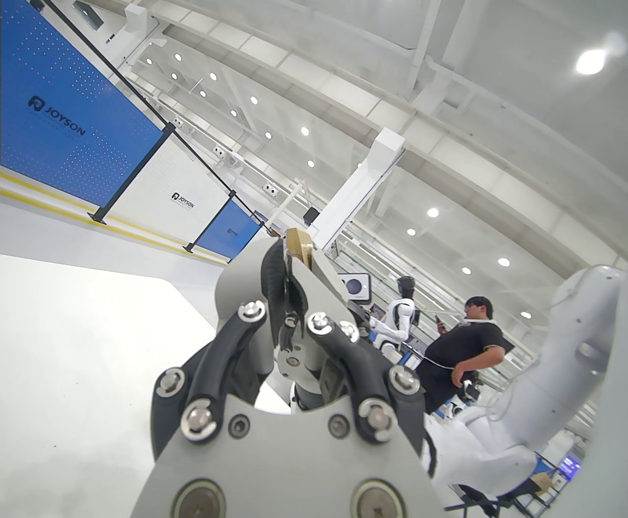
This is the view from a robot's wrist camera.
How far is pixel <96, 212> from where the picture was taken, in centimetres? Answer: 211.0 cm.
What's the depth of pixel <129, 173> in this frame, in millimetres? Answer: It's about 2143 mm away.
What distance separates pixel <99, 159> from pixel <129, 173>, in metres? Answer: approx 0.297 m
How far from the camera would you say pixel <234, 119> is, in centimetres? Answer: 604.2 cm from the camera.
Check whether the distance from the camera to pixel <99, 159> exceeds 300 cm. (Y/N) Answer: N
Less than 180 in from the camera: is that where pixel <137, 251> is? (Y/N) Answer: Y
